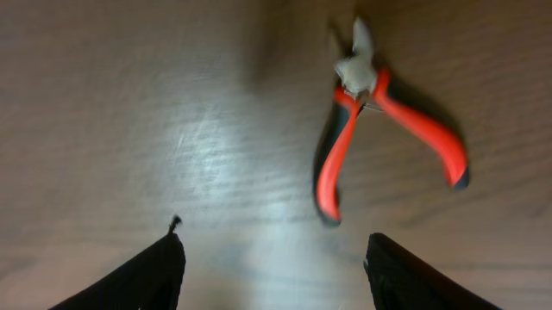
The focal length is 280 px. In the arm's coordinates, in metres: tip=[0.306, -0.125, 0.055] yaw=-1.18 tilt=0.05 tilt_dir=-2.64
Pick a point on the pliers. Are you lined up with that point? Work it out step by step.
Pliers: pixel (365, 80)
Where the gripper would land: (273, 159)
Offset right in the image ≈ 0.041 m
Offset up in the image ≈ 0.047 m
Image right, in the arm's axes = (cos(yaw), sin(yaw)) = (cos(-1.18), sin(-1.18)) = (0.381, -0.925)
Image up, in the arm's axes = (-sin(yaw), cos(yaw)) = (0.925, 0.381)
Move = offset right * image right + offset up * image up = 0.041 * (0.381, -0.925) + 0.047 * (0.925, 0.381) = (0.059, -0.020) m
Goal = tip + move = (0.306, -0.125) + (0.059, -0.020) = (0.365, -0.145) m
Distance to move = sqrt(0.059^2 + (-0.020)^2) = 0.062 m
Lined up (within 0.02 m)? 0.062 >= 0.02, so no
